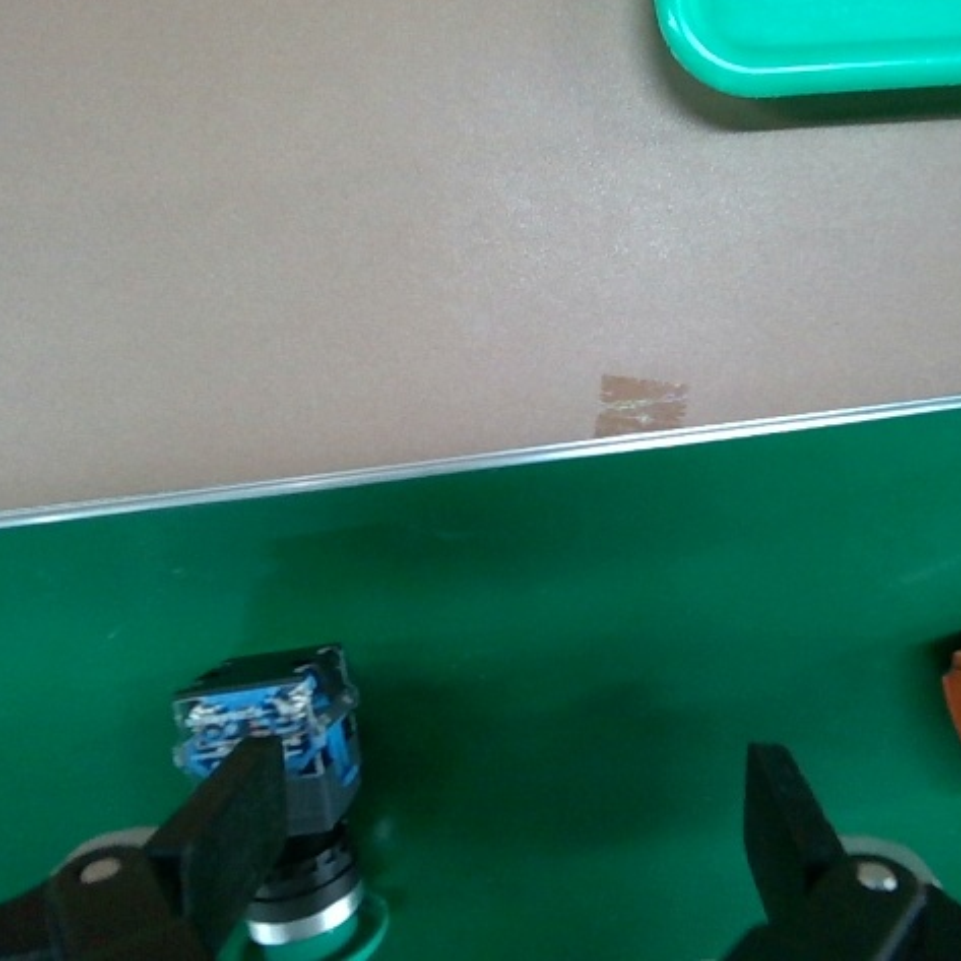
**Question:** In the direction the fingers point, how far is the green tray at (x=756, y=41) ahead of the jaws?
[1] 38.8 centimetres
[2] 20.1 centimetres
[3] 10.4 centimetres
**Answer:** 3

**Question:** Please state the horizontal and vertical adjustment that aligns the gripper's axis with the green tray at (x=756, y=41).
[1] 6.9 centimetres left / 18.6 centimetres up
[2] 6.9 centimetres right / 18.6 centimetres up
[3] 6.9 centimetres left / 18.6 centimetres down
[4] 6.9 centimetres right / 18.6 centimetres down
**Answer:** 2

